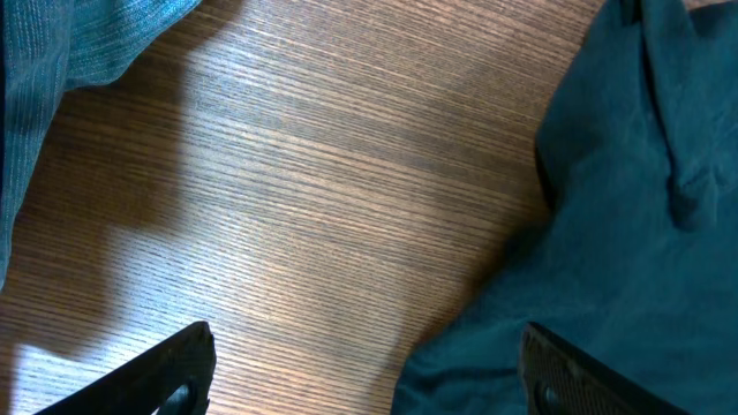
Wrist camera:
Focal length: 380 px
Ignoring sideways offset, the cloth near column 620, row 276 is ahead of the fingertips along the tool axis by 6.7 cm.
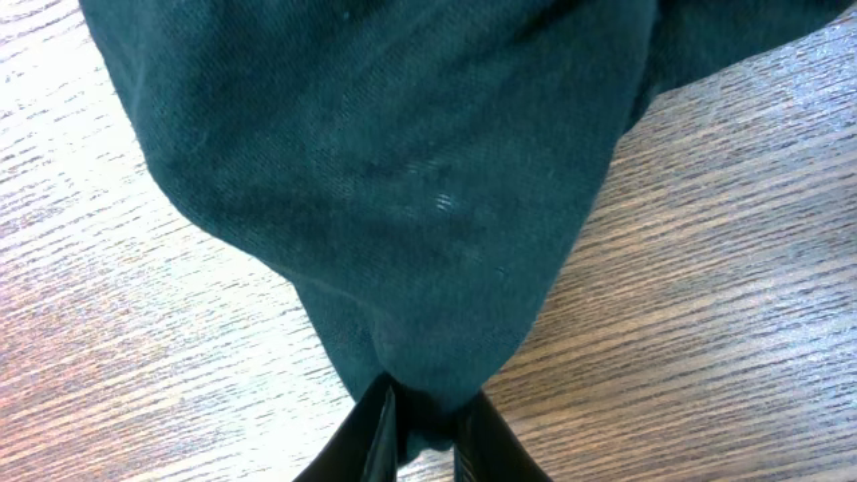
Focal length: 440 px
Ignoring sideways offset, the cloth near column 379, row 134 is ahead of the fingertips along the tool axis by 0.6 cm.
